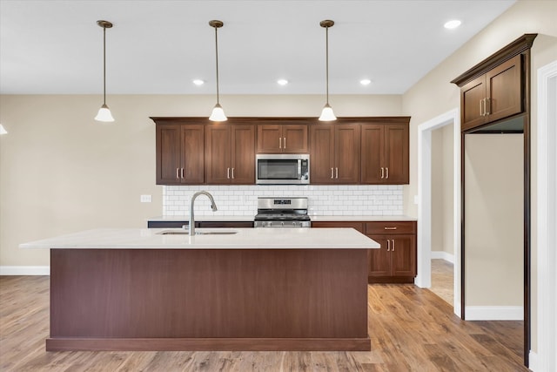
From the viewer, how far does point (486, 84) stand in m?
3.01

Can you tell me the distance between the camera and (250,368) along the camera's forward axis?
252 centimetres

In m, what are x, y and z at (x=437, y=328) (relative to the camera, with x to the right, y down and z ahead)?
(1.44, 1.29, 3.27)

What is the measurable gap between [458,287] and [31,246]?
3734 millimetres

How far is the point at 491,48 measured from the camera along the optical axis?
311 cm

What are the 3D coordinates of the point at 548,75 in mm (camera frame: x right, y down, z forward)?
(1765, -722, 2359)

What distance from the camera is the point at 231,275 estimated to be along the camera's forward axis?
2797mm

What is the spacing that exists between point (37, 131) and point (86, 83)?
1.27m

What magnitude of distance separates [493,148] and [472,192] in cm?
48

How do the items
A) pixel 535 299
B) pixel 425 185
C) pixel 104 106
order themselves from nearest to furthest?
pixel 535 299, pixel 104 106, pixel 425 185

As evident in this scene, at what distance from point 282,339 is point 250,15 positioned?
262 cm

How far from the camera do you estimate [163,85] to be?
4.95 meters

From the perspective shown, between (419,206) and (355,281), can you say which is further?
(419,206)

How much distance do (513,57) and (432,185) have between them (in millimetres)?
4080

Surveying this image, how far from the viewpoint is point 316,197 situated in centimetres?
539

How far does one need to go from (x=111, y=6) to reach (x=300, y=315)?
283 cm

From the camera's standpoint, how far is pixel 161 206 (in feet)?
17.6

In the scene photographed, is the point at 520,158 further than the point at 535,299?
Yes

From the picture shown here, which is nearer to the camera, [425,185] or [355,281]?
[355,281]

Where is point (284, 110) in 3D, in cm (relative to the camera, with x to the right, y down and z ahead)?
(8, -113, 541)

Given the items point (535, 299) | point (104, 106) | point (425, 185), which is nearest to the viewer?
point (535, 299)

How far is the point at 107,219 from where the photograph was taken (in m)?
5.36

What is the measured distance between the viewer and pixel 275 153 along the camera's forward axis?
5.07 m
